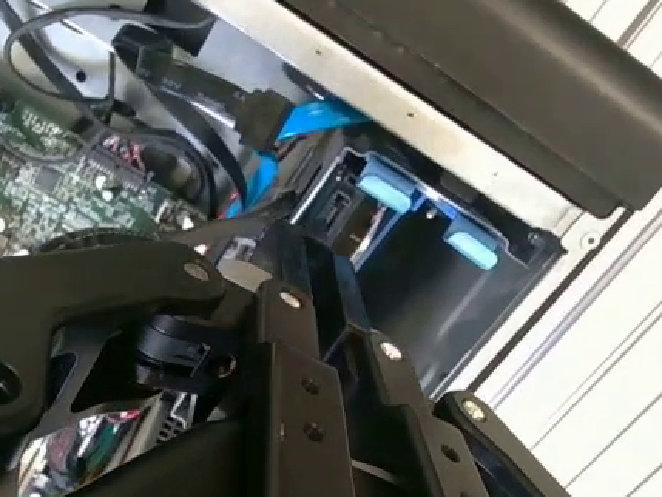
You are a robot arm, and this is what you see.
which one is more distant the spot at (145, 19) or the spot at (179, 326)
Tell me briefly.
That would be the spot at (145, 19).

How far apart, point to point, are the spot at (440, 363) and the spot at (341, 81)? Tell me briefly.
That's roughly 4.1 inches.

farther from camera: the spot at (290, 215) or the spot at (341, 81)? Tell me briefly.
The spot at (290, 215) is more distant.

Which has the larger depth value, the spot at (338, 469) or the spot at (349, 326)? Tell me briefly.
The spot at (349, 326), by depth.

